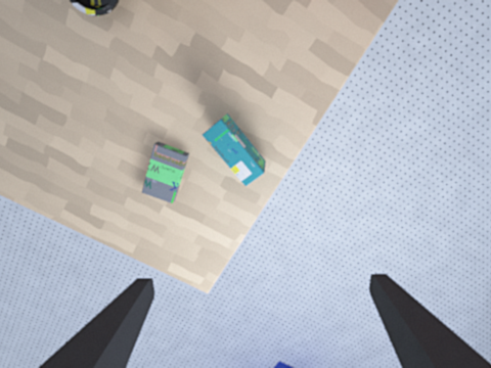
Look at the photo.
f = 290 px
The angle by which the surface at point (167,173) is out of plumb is 90°.
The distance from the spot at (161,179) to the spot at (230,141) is 11.9 centimeters.
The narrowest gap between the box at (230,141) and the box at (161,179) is 4.4 centimeters.
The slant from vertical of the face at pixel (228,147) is 90°.
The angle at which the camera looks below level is 68°.
